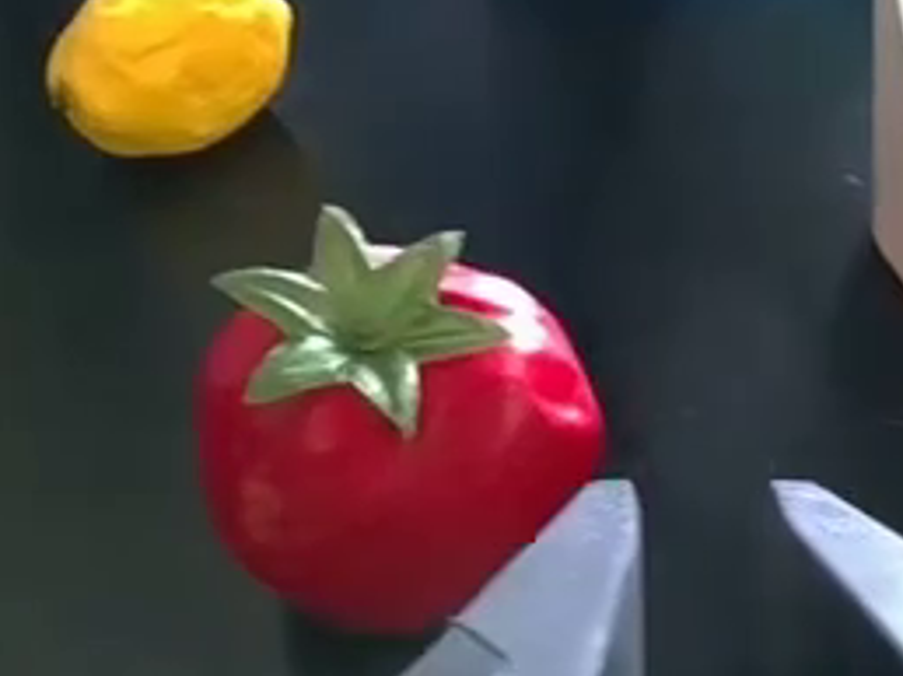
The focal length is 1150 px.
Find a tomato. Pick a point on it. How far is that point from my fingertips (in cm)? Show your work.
Where the fingertips would meet: at (727, 530), depth ≈ 10.9 cm
Tomato: at (400, 432), depth ≈ 17.4 cm
Forward = object depth - fingertip depth = 17.4 - 10.9 = 6.5 cm
Right of the fingertips ≈ -4.3 cm
Down from the fingertips ≈ -0.4 cm
Total distance = √(forward² + right² + down²) = √(6.5² + (-4.3)² + (-0.4)²) = 7.8 cm
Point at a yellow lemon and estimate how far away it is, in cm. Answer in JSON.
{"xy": [166, 64], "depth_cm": 30.0}
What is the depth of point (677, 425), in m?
0.250
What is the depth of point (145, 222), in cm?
30.4
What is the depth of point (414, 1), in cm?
38.3
